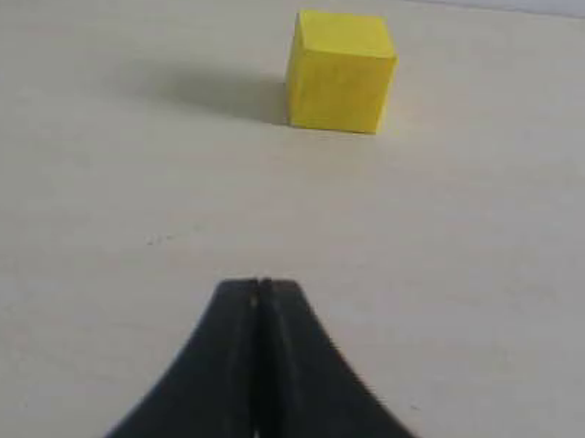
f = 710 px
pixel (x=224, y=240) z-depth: 15 inches
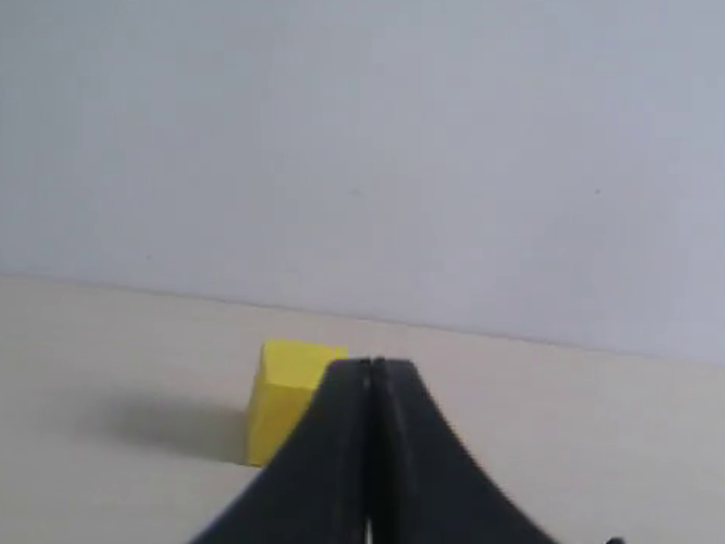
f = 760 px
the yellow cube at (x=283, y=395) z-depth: 19 inches
